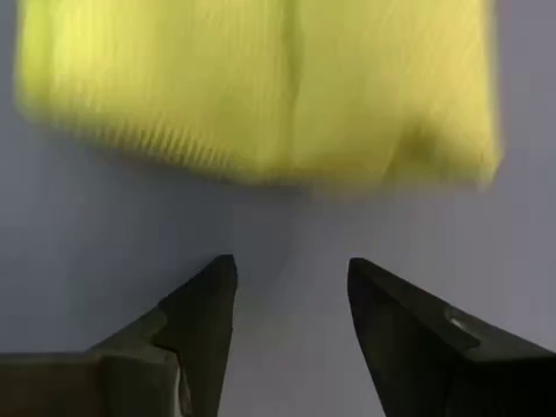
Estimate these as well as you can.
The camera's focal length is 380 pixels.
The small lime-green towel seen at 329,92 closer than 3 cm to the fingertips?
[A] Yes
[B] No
[B]
